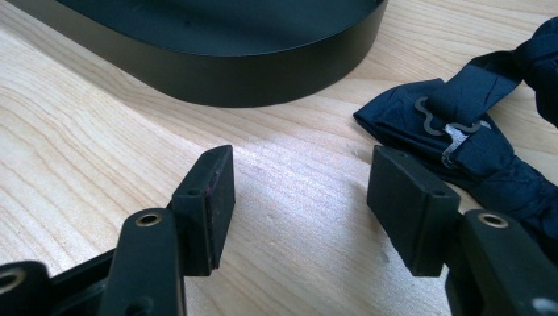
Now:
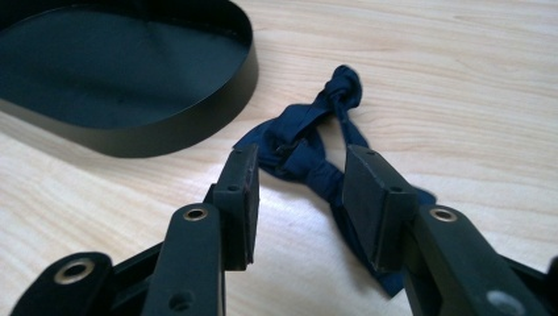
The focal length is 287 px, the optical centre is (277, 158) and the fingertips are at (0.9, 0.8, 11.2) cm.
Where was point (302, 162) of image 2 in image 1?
[486, 157]
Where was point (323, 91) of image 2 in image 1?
[501, 55]
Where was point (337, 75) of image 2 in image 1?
[549, 32]
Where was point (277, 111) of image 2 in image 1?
[409, 73]
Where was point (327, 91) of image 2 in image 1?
[526, 54]
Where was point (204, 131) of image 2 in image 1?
[307, 84]
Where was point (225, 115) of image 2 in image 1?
[337, 68]
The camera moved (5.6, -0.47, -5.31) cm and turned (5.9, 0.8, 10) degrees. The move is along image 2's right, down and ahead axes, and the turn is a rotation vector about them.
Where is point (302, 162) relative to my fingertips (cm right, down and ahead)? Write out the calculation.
Match in image 1: (486, 157)
Lens distortion: small
Without the rotation = (486, 157) rotated by (-5.9, -0.8, -10) degrees = (479, 151)
Disparity in x = 479 - 302 = 177 px
Pixels from centre = 479 - 277 = 202 px
Depth = (focal length * move right - pixels from centre * move ahead) / disparity = (287 * 5.6 - 202 * (-5.31)) / 177 = (1607.2 - (-1072.62)) / 177 = 2679.82 / 177 = 15.1 cm
Right of the camera = (x - centre x) * depth / focal length = (302 - 277) * 15.1 / 287 = 1.3 cm
Down from the camera = (y - centre y) * depth / focal length = (162 - 158) * 15.1 / 287 = 0.2 cm
From the fingertips = (right, down, depth) - fingertips = (1.3, 0.2, 15.1) - (0.9, 0.8, 11.2) = (0.4, -0.6, 3.9) cm
Would the fingertips close on that exact spot? no
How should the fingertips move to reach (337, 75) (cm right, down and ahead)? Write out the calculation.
Match in image 1: (549, 32)
Lens distortion: small
Without the rotation = (549, 32) rotated by (-5.9, -0.8, -10) degrees = (508, 25)
Disparity in x = 508 - 337 = 171 px
Pixels from centre = 508 - 277 = 231 px
Depth = (focal length * move right - pixels from centre * move ahead) / disparity = (287 * 5.6 - 231 * (-5.31)) / 171 = (1607.2 - (-1226.61)) / 171 = 2833.81 / 171 = 16.6 cm
Right of the camera = (x - centre x) * depth / focal length = (337 - 277) * 16.6 / 287 = 3.5 cm
Down from the camera = (y - centre y) * depth / focal length = (75 - 158) * 16.6 / 287 = -4.8 cm
From the fingertips = (right, down, depth) - fingertips = (3.5, -4.8, 16.6) - (0.9, 0.8, 11.2) = (2.6, -5.6, 5.4) cm
Would the fingertips close on that exact spot? no
